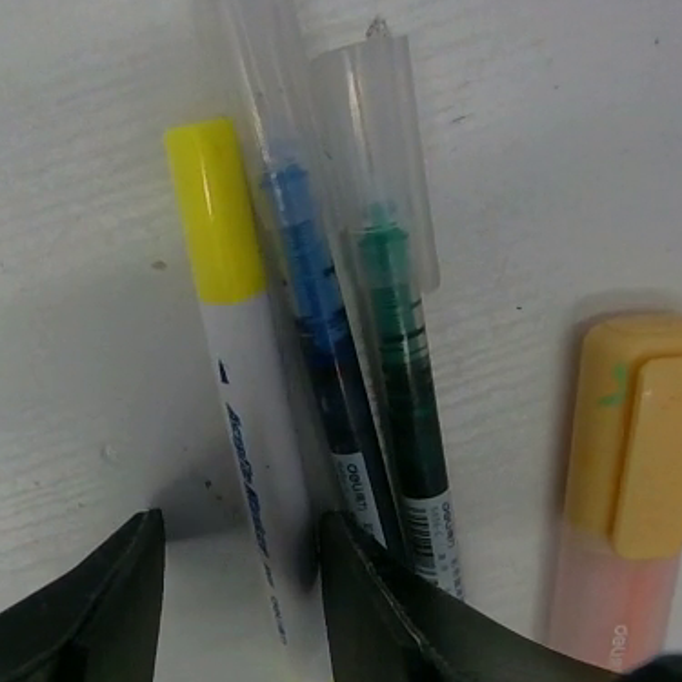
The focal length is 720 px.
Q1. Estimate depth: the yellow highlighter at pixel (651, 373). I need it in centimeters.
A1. 12.8

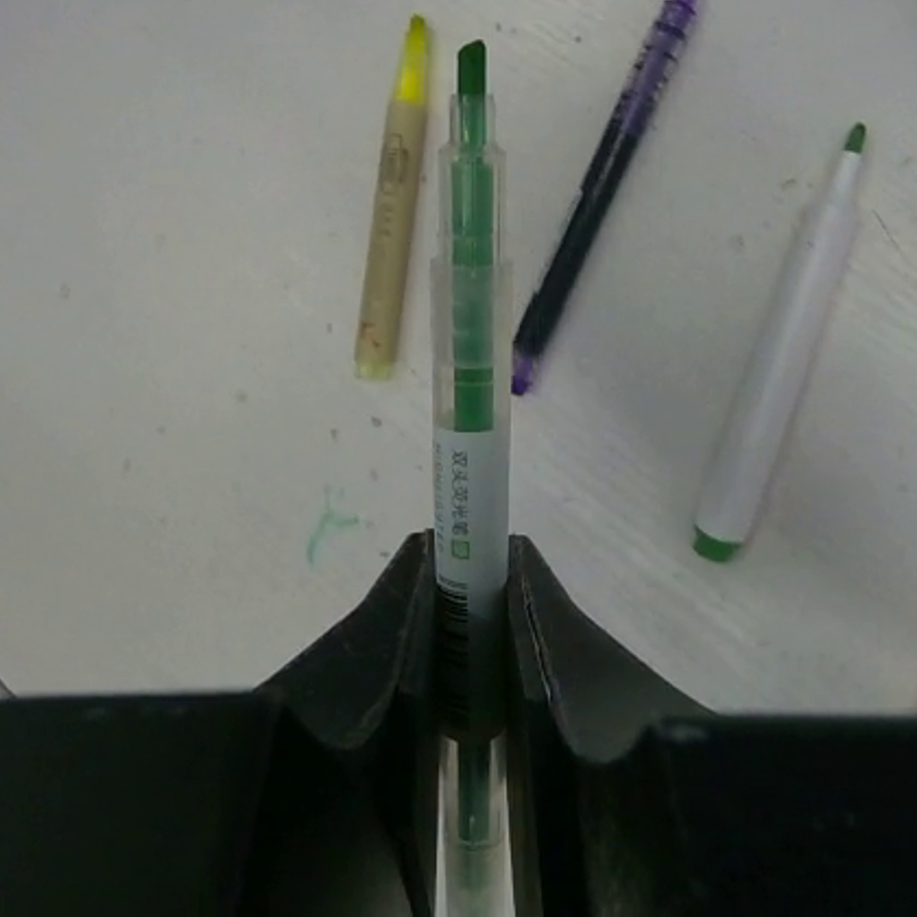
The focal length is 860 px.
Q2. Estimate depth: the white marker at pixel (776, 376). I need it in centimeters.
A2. 21.4

